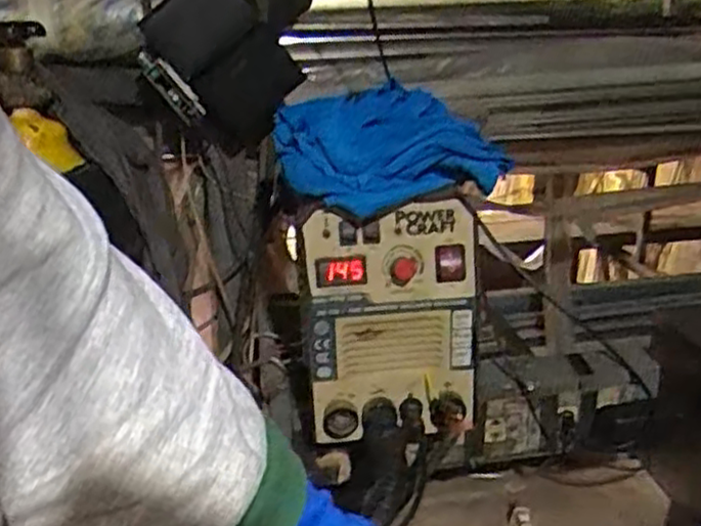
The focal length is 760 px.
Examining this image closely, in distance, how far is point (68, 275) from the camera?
0.718 feet

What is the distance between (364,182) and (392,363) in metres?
0.178

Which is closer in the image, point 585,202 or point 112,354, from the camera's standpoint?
point 112,354

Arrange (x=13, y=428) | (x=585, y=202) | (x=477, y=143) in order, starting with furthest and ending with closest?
(x=585, y=202) > (x=477, y=143) > (x=13, y=428)

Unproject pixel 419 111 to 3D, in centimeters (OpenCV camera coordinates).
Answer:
(6.3, -13.9, 69.9)

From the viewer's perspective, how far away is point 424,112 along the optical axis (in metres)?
0.698

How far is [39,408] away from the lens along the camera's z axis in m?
0.206

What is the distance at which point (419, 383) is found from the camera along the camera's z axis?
2.356ft

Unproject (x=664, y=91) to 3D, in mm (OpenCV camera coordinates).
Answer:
(484, -264, 1174)

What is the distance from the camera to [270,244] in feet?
3.171

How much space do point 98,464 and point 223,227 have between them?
0.703 metres

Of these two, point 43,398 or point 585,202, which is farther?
point 585,202

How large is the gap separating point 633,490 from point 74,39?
82.7cm

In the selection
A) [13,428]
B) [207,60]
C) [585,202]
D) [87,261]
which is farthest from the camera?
[585,202]

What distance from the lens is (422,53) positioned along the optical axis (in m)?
1.169

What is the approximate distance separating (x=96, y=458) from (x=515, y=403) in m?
0.664

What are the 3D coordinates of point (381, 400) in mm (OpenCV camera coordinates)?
(28, 126, 701)

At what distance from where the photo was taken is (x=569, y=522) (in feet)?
2.978

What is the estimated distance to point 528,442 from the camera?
2.725 feet

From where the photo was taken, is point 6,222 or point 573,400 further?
point 573,400

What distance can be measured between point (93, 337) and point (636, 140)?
117.4cm

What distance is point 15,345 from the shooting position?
20.3 centimetres

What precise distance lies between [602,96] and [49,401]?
1.143 metres
